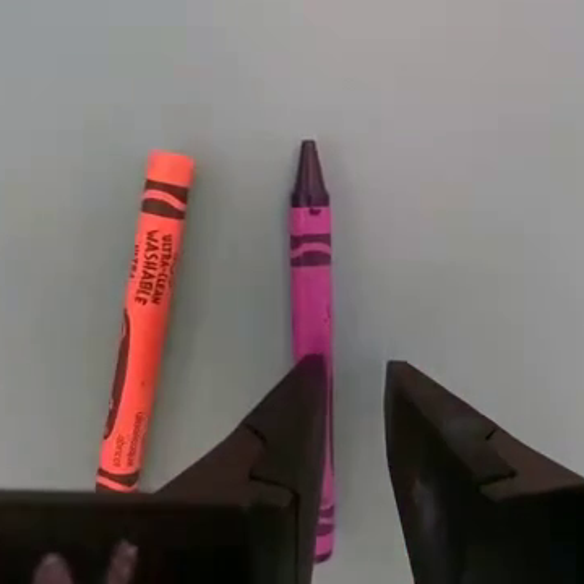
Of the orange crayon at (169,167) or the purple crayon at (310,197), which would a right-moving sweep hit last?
the purple crayon
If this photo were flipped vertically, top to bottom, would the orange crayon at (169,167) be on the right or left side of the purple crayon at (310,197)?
left
